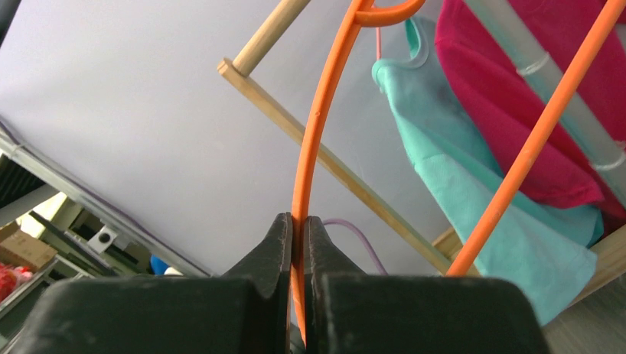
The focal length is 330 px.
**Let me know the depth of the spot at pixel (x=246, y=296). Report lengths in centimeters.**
3.9 centimeters

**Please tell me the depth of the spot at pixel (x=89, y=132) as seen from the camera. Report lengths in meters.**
0.663 meters

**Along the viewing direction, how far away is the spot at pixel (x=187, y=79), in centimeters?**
61.7 centimeters

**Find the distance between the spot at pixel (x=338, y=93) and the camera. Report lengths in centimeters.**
62.3 centimeters

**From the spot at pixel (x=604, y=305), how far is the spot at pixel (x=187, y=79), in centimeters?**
73.9 centimeters

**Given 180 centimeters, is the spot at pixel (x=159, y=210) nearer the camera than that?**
yes

